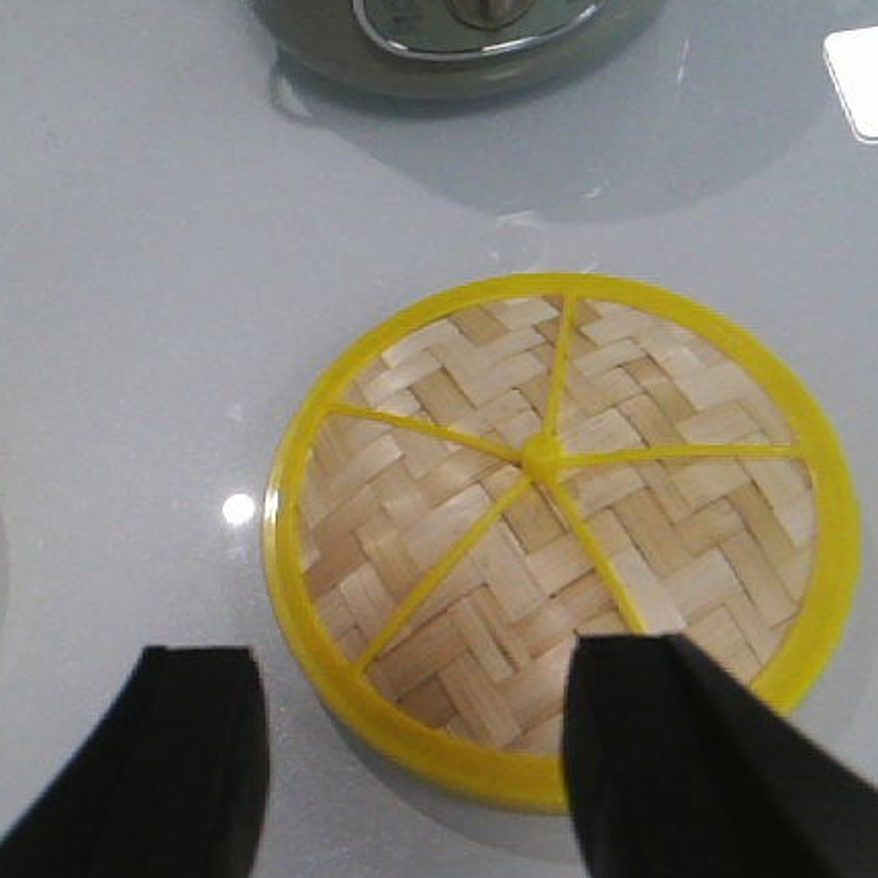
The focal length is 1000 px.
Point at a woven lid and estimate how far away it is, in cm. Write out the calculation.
Pixel: (562, 529)
Endpoints: (288, 646), (820, 411)
Span in pixels = sqrt((820 - 288)^2 + (646 - 411)^2) = 582 px
Physical span: about 22.1 cm
Depth = focal length * physical span / span in pixels = 1000 * 22.1 / 582 = 38.0 cm
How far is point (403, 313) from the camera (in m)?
0.443
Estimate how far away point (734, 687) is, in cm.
9.3
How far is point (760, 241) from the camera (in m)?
0.460
